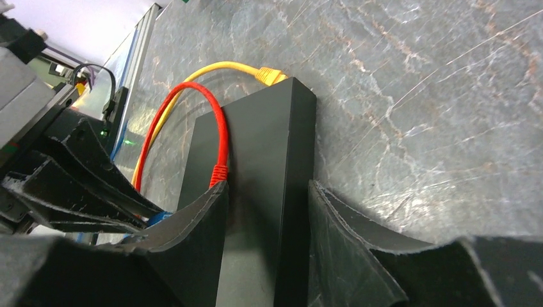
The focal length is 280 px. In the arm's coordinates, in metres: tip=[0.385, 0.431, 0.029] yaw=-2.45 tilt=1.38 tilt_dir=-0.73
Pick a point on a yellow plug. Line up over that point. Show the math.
Yellow plug: pixel (270, 76)
Where the gripper would land: (268, 186)
Offset right in the image ≈ -0.008 m
Offset up in the image ≈ 0.088 m
Image right, in the arm's axes = (cos(yaw), sin(yaw)) = (cos(-2.45), sin(-2.45)) = (-0.770, -0.638)
Image up, in the arm's axes = (-sin(yaw), cos(yaw)) = (0.638, -0.770)
Move = offset right · image right + offset up · image up = -0.008 · (-0.770, -0.638) + 0.088 · (0.638, -0.770) = (0.062, -0.063) m
Goal = tip + move = (0.385, 0.431) + (0.062, -0.063) = (0.447, 0.368) m
Distance to move = √(0.062² + (-0.063)²) = 0.088 m
Lined up to begin with (within 0.02 m)? 0.088 ≥ 0.02, so no
